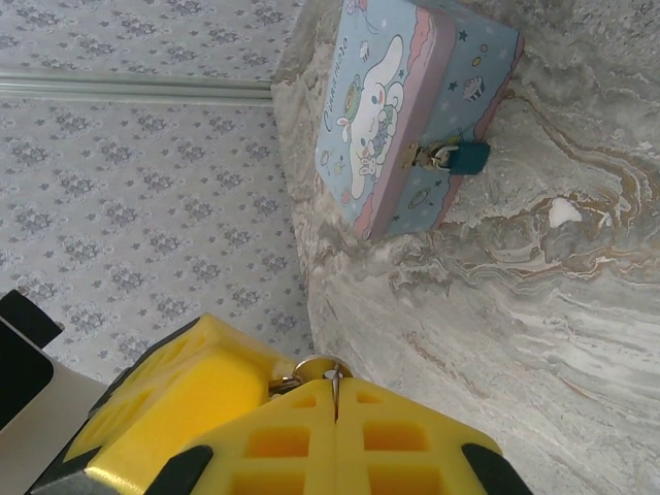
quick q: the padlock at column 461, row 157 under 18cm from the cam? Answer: No
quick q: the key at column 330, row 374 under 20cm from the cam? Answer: Yes
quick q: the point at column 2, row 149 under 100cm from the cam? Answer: Yes
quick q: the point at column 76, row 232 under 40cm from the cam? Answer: No
